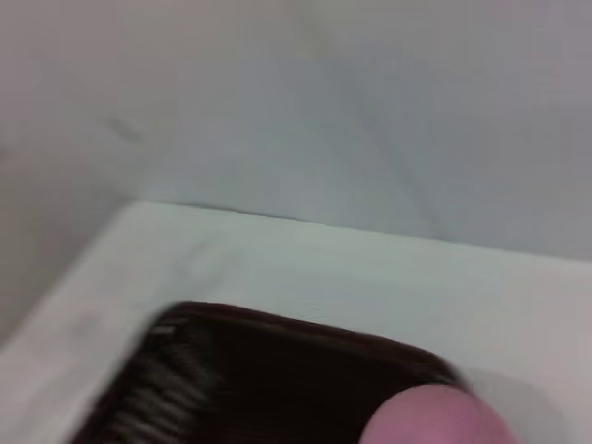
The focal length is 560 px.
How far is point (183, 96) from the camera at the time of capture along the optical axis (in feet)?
1.79

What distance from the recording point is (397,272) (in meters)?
0.54

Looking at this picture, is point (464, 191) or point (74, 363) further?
point (74, 363)

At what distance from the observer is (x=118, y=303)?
71.0cm

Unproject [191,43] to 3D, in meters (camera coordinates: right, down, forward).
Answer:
(-0.093, -0.150, 0.472)

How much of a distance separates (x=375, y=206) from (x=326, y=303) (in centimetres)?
10.7

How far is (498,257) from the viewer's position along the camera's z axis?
0.50 m

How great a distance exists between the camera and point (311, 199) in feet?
1.95

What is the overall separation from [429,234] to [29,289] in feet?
2.43

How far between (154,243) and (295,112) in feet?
1.24

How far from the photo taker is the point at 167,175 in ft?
2.38

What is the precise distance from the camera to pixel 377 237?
1.910 feet

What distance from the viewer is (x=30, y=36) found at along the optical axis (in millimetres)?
605

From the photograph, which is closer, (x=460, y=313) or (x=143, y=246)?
(x=460, y=313)

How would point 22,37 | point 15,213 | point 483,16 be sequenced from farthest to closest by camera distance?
point 15,213 > point 22,37 > point 483,16

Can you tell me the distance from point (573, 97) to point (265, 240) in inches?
15.80

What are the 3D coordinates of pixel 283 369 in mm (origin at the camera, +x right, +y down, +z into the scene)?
(-15, 119, 458)

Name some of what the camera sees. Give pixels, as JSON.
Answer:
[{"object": "peach", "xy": [435, 417]}]
